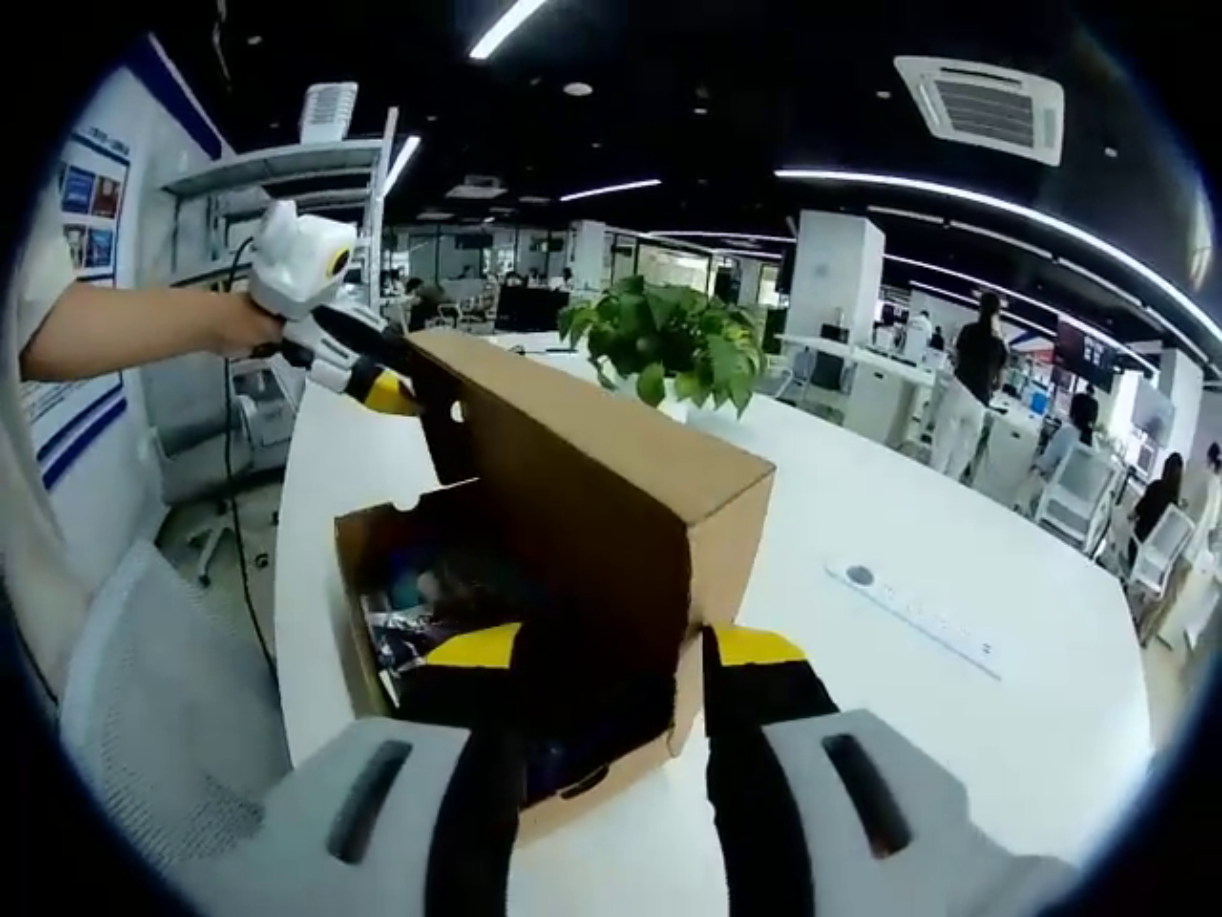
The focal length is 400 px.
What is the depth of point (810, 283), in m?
4.801
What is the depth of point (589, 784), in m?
0.149
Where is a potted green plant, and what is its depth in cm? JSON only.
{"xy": [669, 335], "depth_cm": 61.5}
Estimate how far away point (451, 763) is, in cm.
5.0
